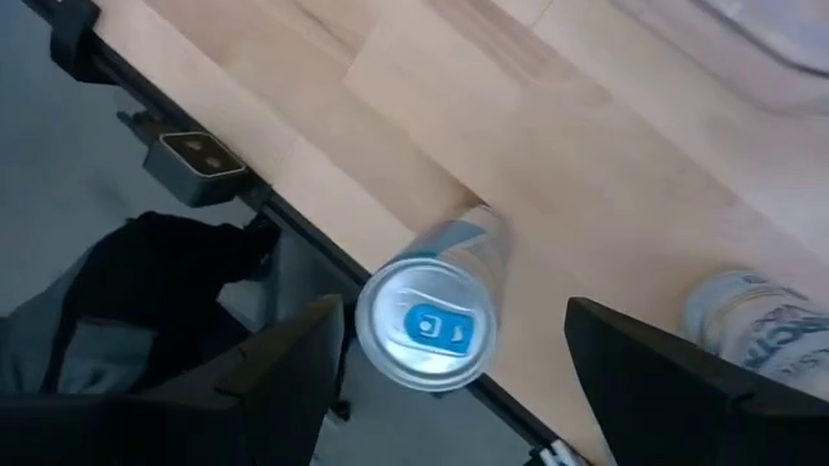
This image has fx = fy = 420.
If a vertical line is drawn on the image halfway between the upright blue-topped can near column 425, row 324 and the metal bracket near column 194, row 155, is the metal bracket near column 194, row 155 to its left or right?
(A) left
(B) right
(A) left
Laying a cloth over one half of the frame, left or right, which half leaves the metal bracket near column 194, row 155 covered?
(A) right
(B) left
(B) left
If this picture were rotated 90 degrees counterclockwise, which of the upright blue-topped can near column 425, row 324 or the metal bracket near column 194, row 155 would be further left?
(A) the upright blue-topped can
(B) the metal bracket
(B) the metal bracket
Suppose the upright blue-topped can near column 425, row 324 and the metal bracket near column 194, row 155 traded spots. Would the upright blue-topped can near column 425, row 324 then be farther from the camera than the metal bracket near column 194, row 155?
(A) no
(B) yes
(B) yes
